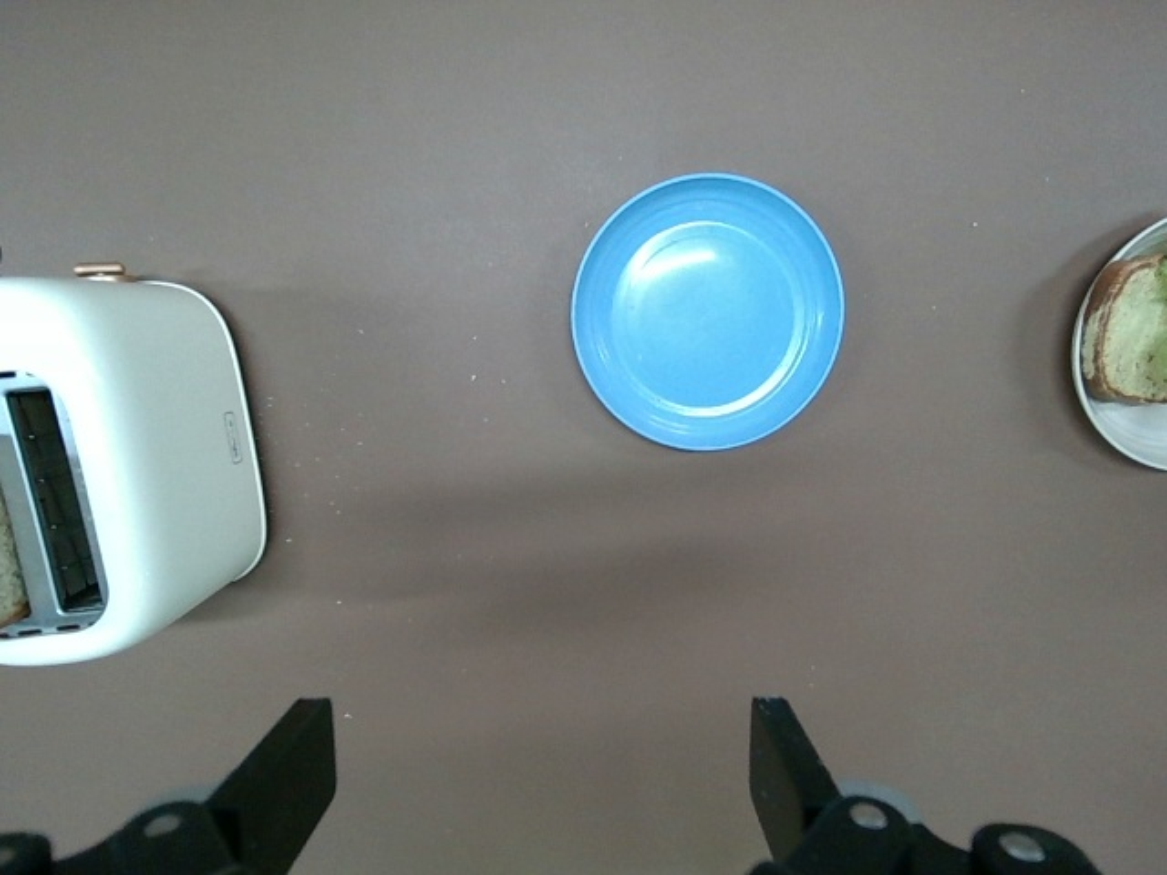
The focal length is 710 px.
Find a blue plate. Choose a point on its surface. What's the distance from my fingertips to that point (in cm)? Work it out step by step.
Where the fingertips would meet: pixel (544, 712), depth ≈ 16.4 cm
Blue plate: pixel (706, 301), depth ≈ 52.5 cm
Forward = object depth − fingertip depth = 52.5 − 16.4 = 36.1 cm
Right of the fingertips ≈ 9.7 cm
Down from the fingertips ≈ -16.9 cm
Total distance = √(forward² + right² + down²) = √(36.1² + 9.7² + (-16.9)²) = 41.0 cm
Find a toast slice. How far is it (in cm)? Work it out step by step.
Position in the image: (1124, 327)
Edge pixels: (1124, 261), (1124, 401)
Size in pixels = 401 − 261 = 140 px
Real size ≈ 10.2 cm
Distance = focal length × real size ÷ size in pixels = 710 × 10.2 ÷ 140 = 51.7 cm
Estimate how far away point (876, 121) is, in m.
0.513
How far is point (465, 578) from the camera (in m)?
0.567
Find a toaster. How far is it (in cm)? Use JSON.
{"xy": [132, 491], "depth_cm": 39.5}
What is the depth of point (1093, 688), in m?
0.589
